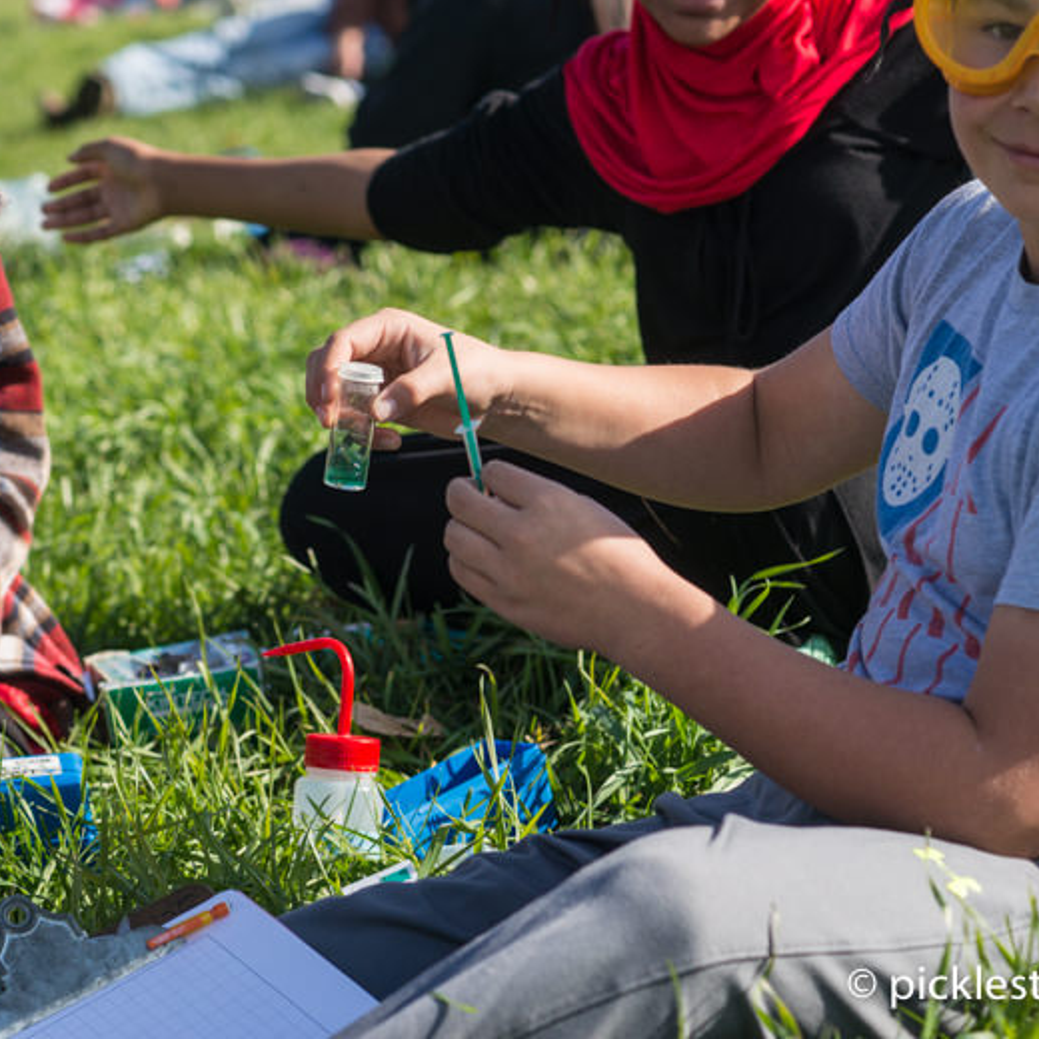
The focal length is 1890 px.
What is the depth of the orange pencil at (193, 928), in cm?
208.8
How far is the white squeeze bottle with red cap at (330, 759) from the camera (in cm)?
253.6
